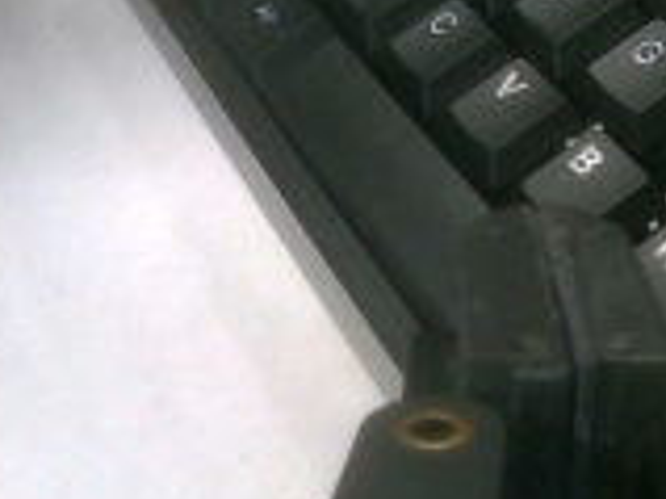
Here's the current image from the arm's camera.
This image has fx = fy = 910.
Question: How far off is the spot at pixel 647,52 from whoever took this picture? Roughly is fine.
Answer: About 13 centimeters from the camera.

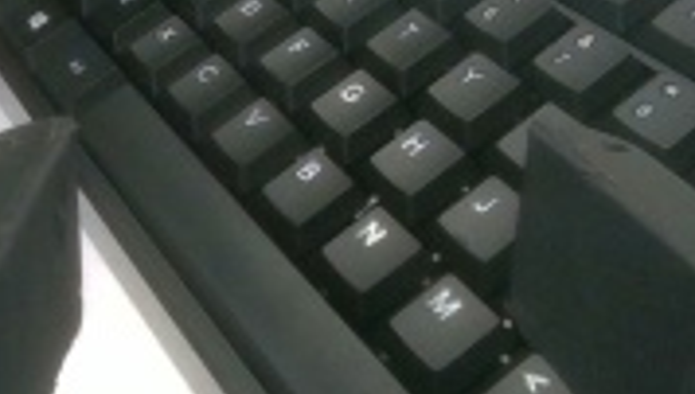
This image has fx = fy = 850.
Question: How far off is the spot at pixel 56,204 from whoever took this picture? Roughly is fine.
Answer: About 9 centimeters from the camera.

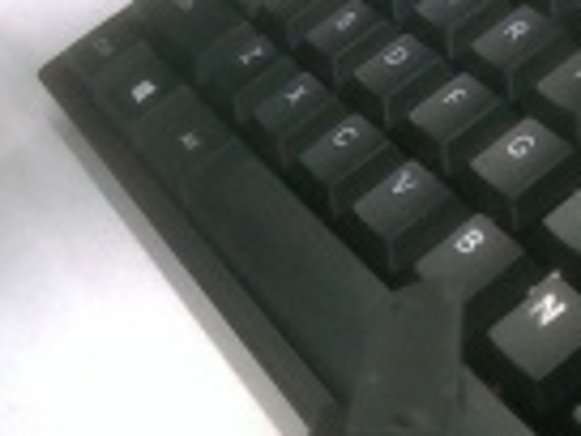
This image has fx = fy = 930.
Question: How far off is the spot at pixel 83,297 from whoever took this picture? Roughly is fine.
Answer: About 20 centimeters from the camera.

